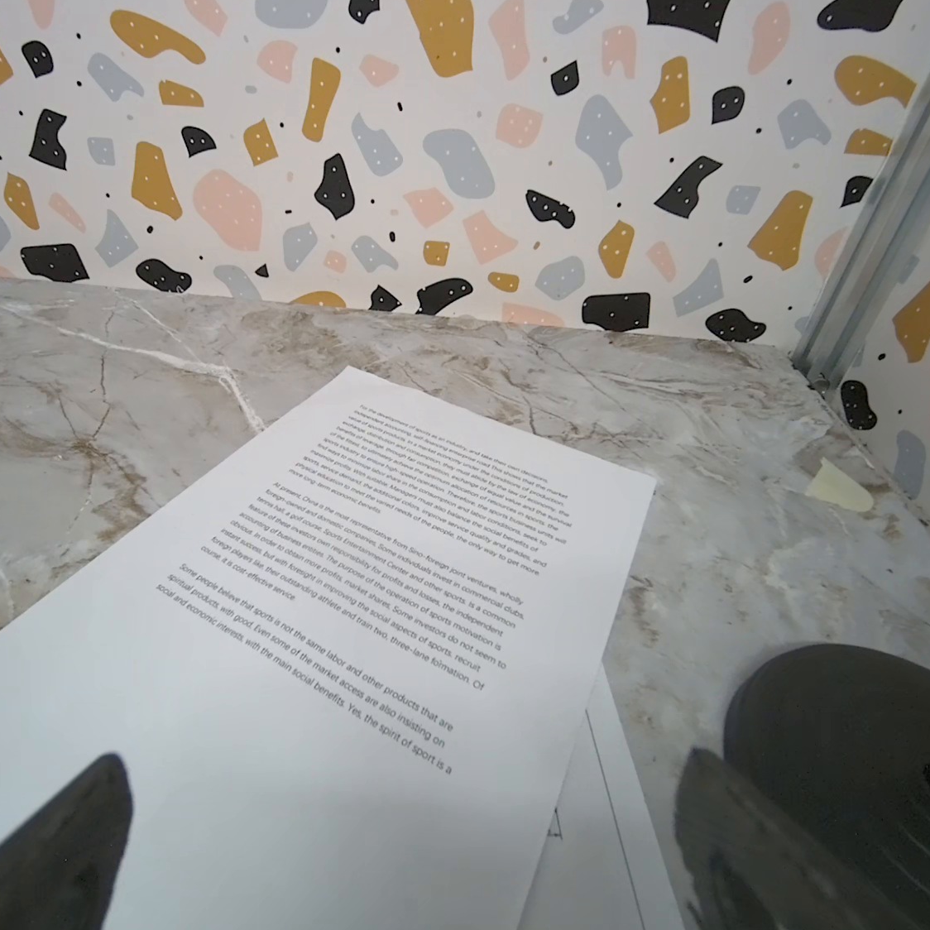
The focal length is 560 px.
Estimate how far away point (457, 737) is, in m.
0.20
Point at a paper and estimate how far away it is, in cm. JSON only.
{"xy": [327, 648], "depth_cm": 22.3}
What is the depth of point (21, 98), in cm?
42.7
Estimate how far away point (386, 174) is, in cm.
42.6
